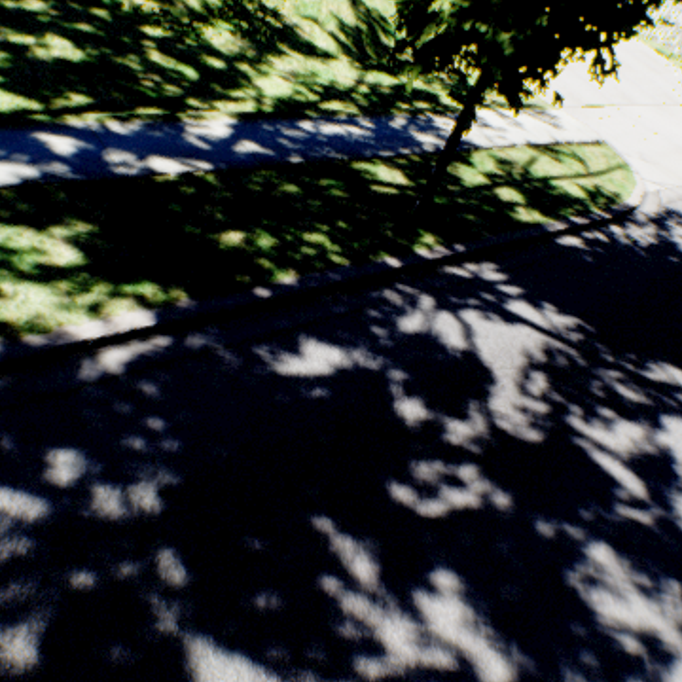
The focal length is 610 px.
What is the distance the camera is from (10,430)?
4.22 meters

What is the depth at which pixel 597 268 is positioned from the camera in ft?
28.0

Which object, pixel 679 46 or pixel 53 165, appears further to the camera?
pixel 679 46

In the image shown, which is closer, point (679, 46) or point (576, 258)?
point (576, 258)

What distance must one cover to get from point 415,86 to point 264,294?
756cm

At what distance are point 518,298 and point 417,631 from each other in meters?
4.33

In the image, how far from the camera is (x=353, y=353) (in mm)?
5812

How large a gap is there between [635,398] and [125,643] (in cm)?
549

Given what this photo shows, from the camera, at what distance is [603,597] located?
4822 millimetres

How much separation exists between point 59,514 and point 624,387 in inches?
224

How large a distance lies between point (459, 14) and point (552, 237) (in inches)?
167

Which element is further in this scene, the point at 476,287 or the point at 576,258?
the point at 576,258

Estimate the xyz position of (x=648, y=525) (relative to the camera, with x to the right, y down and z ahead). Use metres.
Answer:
(2.66, 1.57, 5.47)

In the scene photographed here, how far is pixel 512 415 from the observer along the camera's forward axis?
5.89m

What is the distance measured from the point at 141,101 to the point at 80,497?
5.75m

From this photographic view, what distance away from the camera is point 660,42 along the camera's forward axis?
22815 millimetres

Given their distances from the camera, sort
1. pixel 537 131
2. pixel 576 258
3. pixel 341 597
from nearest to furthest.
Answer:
1. pixel 341 597
2. pixel 576 258
3. pixel 537 131

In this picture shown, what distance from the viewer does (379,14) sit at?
12.5 metres

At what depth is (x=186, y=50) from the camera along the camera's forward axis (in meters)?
9.23

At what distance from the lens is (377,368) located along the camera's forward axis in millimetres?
5774

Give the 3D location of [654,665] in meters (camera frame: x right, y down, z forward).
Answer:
(2.22, 2.28, 4.57)

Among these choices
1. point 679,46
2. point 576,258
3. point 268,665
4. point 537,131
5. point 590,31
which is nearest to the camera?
point 268,665

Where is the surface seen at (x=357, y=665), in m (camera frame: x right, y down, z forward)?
(0.09, 1.97, 3.92)
